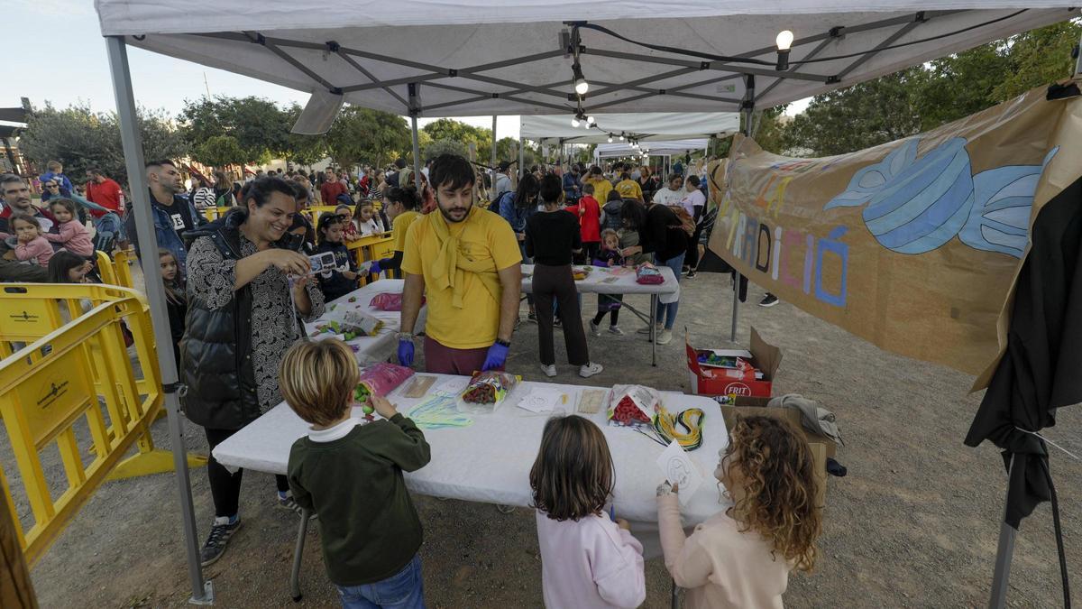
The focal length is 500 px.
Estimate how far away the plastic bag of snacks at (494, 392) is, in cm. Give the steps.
Edge pixels: (504, 371), (468, 411)
True size ≈ 26.3 cm
Apparent size = sqrt((504 - 468)^2 + (411 - 371)^2) = 54 px
Depth = focal length * true size / apparent size = 500 * 26.3 / 54 = 243.5 cm
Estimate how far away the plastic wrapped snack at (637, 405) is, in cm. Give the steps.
Edge pixels: (608, 403), (660, 403)
True size ≈ 23.9 cm
Apparent size = 660 - 608 = 52 px
Depth = focal length * true size / apparent size = 500 * 23.9 / 52 = 229.8 cm
